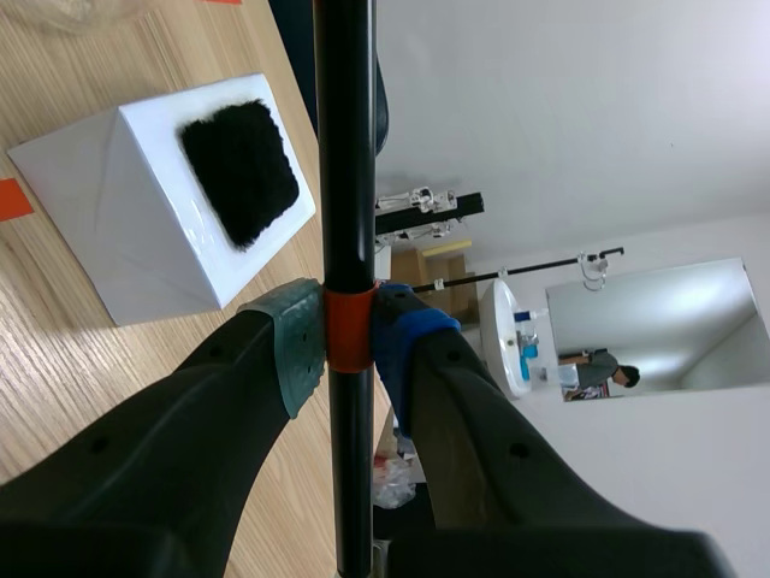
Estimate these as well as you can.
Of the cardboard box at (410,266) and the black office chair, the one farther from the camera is the cardboard box.
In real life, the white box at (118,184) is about 15.7 cm long.
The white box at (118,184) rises 8.4 cm from the work surface.
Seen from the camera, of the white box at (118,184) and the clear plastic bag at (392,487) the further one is the clear plastic bag.
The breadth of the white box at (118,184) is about 10.8 cm.
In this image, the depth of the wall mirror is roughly 221.7 cm.
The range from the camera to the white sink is 217.2 cm.
